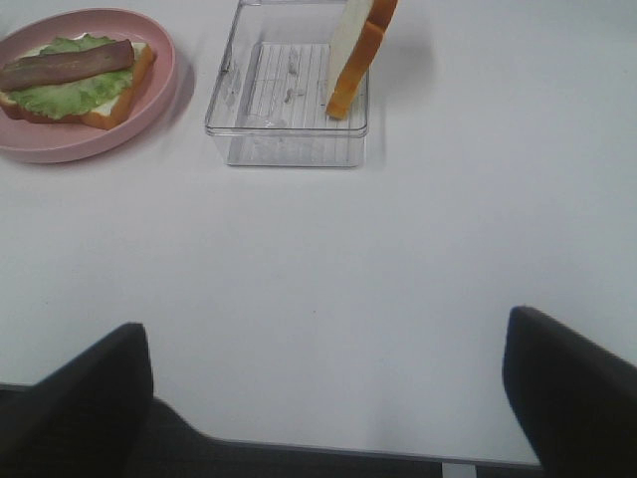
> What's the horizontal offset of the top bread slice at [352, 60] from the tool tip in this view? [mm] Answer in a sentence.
The left-right offset of the top bread slice at [352, 60] with respect to the end effector is 34 millimeters to the right.
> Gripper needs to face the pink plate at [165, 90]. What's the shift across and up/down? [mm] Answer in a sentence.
To aim the arm at the pink plate at [165, 90], jog it 131 millimeters to the left and 21 millimeters up.
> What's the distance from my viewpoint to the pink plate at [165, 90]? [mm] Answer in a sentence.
The distance from the camera to the pink plate at [165, 90] comes out to 453 millimeters.
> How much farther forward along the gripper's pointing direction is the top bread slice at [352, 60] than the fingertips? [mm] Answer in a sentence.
The forward offset of the top bread slice at [352, 60] from the gripper's fingertips along the approach axis is 320 millimeters.
